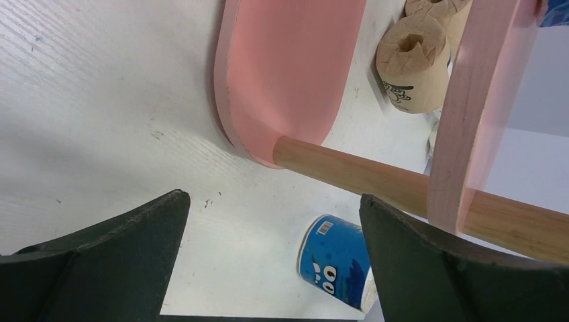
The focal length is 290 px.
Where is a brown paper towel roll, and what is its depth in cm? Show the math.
Location: (413, 51)
Endpoints: (376, 63), (447, 63)
Span in pixels = 447 - 376 = 71 px
Physical span: about 9.8 cm
Distance = focal length * physical span / span in pixels = 290 * 9.8 / 71 = 40.0 cm
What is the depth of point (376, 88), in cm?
48.7
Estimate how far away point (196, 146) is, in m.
0.247
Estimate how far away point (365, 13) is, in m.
0.395
